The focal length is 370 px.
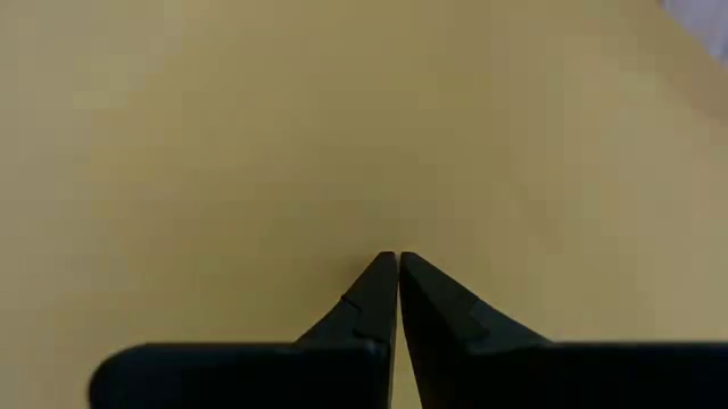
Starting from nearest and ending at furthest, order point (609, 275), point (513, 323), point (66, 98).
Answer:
1. point (513, 323)
2. point (66, 98)
3. point (609, 275)

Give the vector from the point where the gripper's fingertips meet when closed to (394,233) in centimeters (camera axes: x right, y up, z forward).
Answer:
(-0.1, 1.1, 0.9)

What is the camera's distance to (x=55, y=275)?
103 millimetres

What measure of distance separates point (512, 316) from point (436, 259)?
1.34 inches

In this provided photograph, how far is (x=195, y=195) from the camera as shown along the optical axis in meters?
0.108

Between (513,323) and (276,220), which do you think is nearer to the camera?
(513,323)

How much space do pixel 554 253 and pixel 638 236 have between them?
0.107 ft

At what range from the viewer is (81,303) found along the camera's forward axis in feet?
0.341

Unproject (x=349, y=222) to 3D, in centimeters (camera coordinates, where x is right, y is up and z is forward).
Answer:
(-0.5, -0.5, 11.6)

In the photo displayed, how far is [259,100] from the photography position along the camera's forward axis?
0.111 metres

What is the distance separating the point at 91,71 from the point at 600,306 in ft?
0.590

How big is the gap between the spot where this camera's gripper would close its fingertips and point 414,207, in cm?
2.2

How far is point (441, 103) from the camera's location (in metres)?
0.119

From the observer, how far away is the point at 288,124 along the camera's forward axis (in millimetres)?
112

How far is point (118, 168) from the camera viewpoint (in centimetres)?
10.5

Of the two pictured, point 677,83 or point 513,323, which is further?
point 677,83

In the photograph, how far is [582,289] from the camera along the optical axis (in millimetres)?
128

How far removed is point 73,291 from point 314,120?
0.278 ft

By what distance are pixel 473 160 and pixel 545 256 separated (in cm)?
4.2

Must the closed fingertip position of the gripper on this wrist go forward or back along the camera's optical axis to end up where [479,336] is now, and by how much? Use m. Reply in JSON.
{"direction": "back", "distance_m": 0.050}

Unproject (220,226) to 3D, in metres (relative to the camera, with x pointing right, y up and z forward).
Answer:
(-0.044, -0.006, 0.109)

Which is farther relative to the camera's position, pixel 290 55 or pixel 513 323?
pixel 290 55

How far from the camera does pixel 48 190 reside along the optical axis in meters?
0.102

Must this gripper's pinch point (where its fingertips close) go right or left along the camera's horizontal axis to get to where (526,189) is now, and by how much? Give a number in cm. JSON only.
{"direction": "right", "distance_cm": 4.3}

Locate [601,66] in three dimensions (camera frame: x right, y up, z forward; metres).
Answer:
(0.081, 0.049, 0.126)

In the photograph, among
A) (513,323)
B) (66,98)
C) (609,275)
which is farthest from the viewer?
(609,275)

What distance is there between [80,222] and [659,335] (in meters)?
0.196
